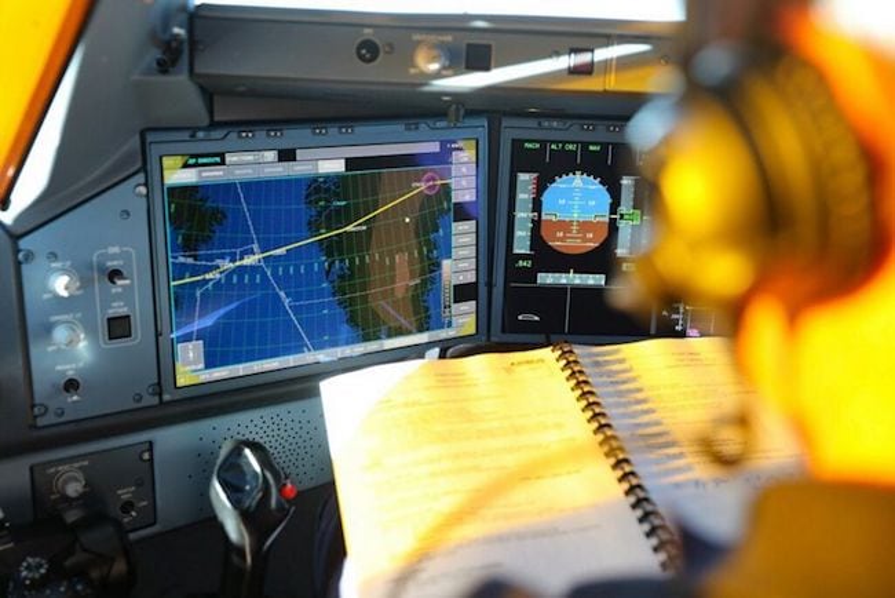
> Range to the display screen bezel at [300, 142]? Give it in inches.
54.8 in, roughly.
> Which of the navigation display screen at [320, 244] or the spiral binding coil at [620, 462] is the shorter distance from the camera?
Pretty sure it's the spiral binding coil.
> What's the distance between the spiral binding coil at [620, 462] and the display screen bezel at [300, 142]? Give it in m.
The distance is about 0.417 m.
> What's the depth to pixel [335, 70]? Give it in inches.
Around 52.2 in.
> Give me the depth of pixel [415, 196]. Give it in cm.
About 145.1 cm.
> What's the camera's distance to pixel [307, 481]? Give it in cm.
Roughly 147.2 cm.
